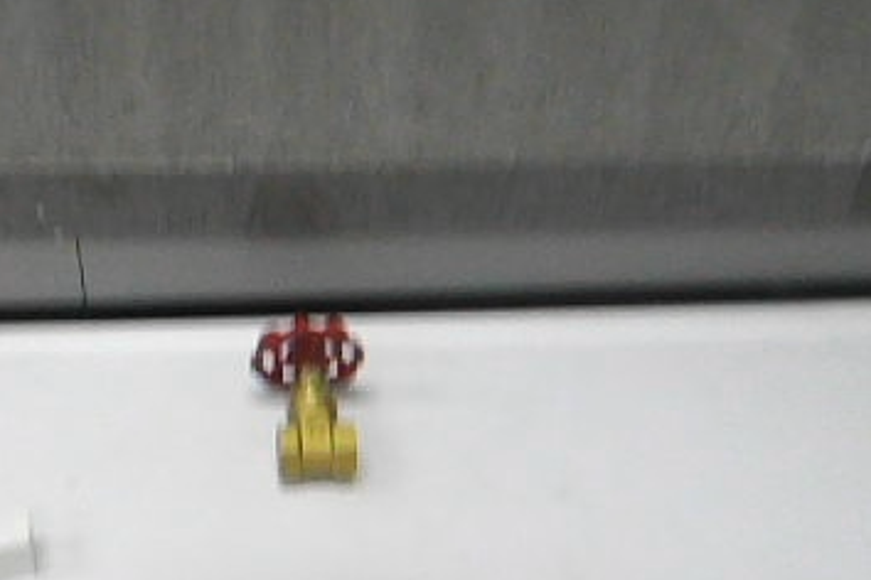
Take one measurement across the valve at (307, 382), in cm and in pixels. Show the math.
Real span ≈ 7.6 cm
Edges: (307, 313), (307, 480)
Span in pixels = 480 − 313 = 167 px
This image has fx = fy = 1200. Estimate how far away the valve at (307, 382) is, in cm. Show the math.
Distance = focal length × real span / span in pixels = 1200 × 7.6 / 167 = 54.6 cm
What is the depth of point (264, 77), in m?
0.539
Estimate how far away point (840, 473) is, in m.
0.536
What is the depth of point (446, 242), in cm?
60.0
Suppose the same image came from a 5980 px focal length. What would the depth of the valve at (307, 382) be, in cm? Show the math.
Distance = focal length × real span / span in pixels = 5980 × 7.6 / 167 = 272.1 cm
